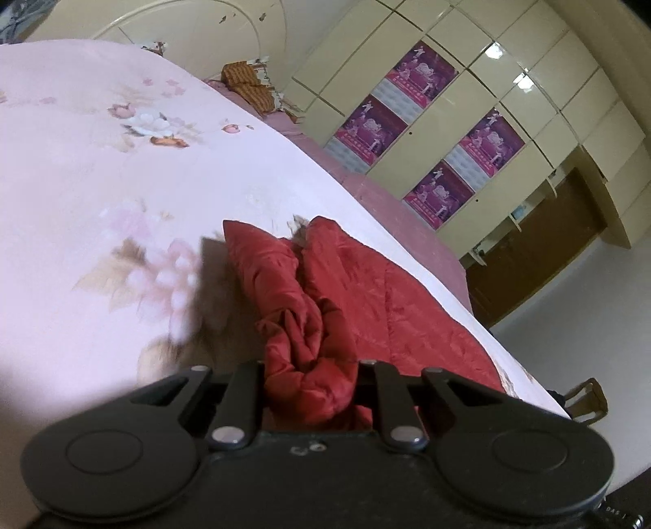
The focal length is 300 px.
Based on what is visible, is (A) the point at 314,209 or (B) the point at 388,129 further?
(B) the point at 388,129

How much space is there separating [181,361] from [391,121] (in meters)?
2.128

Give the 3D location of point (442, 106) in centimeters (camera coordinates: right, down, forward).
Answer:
(85.3, -116.0, 168.1)

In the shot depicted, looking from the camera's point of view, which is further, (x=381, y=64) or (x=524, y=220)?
(x=524, y=220)

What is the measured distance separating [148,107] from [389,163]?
6.493 feet

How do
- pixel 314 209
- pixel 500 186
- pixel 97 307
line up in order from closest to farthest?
1. pixel 97 307
2. pixel 314 209
3. pixel 500 186

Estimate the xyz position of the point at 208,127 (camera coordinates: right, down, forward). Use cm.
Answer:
(-13.3, -18.8, 33.1)

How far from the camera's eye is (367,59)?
164.4cm

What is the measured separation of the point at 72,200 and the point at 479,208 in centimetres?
232.7

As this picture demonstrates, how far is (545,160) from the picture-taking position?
5.215 ft

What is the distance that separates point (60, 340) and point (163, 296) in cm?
7.0

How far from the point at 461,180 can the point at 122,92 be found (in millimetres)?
2141

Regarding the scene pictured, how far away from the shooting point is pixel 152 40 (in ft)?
2.176

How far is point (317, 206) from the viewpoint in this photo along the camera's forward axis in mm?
375

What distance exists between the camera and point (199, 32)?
31.44 inches

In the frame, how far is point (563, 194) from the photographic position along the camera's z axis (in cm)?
193.6

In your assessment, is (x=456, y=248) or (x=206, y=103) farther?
(x=456, y=248)

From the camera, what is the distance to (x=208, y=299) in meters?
0.184

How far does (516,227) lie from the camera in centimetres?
209.8

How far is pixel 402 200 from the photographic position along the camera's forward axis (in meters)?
2.128

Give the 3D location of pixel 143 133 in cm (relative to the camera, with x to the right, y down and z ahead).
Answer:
(-17.1, -14.5, 24.3)

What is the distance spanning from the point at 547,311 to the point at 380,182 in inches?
80.42

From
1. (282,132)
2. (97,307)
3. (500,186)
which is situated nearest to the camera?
(97,307)
